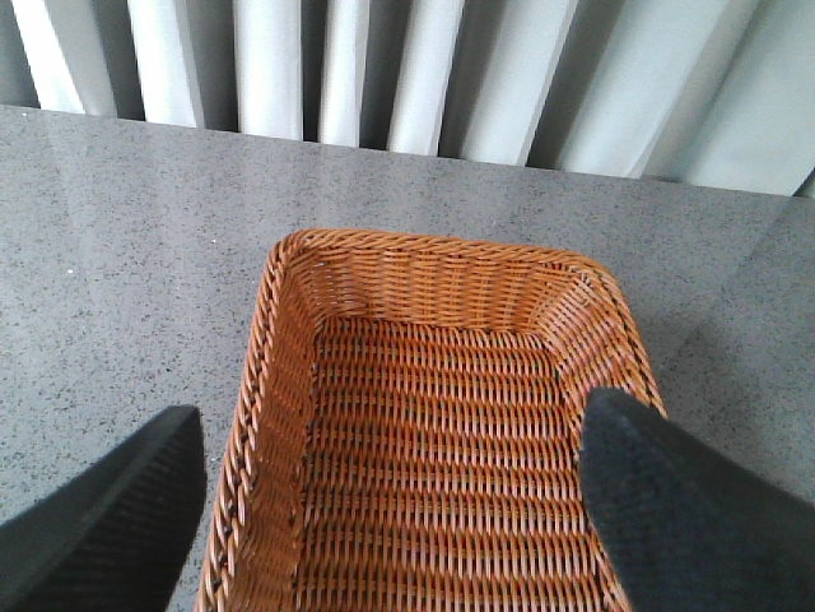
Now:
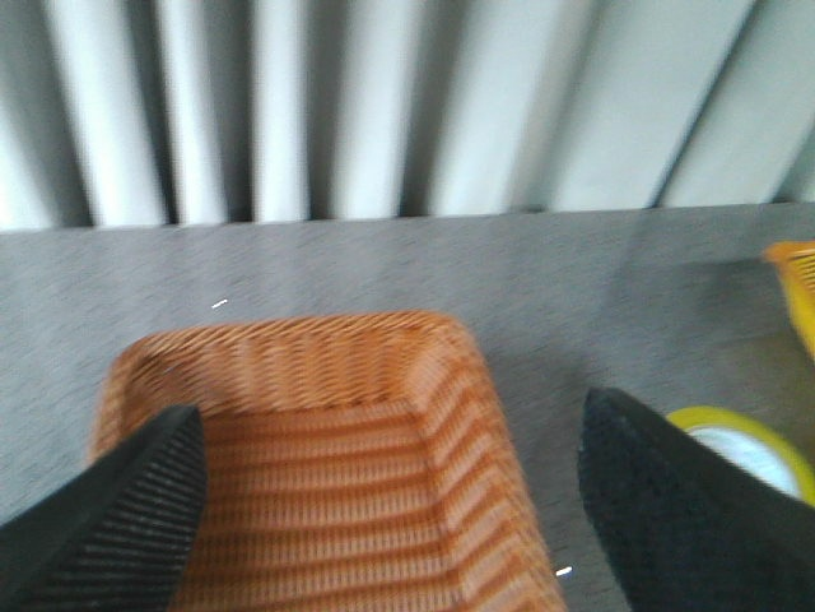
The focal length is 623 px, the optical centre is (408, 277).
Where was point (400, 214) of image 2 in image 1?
[528, 165]
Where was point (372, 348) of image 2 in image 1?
[515, 277]
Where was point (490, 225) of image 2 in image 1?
[626, 187]
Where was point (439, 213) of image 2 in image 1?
[573, 169]
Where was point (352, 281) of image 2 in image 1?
[483, 219]
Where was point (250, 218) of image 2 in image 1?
[384, 146]
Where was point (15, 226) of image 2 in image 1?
[167, 120]
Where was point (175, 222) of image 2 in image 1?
[312, 140]
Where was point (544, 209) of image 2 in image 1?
[681, 181]
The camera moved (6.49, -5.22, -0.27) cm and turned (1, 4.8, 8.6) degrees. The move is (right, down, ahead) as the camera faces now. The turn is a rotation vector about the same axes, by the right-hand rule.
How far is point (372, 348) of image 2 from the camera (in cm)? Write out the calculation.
Same point in image 1: (515, 277)
Lens distortion: small
Without the rotation = (515, 277) rotated by (-1, -4.8, -8.6) degrees = (462, 276)
Disparity in x = 462 - 372 = 90 px
Pixels from centre = 462 - 408 = 54 px
Depth = (focal length · move right - pixels from centre · move ahead) / disparity = (623 · 6.49 - 54 · (-0.27)) / 90 = (4043.27 - (-14.58)) / 90 = 4057.85 / 90 = 45.1 cm
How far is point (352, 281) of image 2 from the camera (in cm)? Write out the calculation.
Same point in image 1: (483, 219)
Lens distortion: small
Without the rotation = (483, 219) rotated by (-1, -4.8, -8.6) degrees = (422, 224)
Disparity in x = 422 - 352 = 70 px
Pixels from centre = 422 - 408 = 14 px
Depth = (focal length · move right - pixels from centre · move ahead) / disparity = (623 · 6.49 - 14 · (-0.27)) / 70 = (4043.27 - (-3.78)) / 70 = 4047.05 / 70 = 57.8 cm
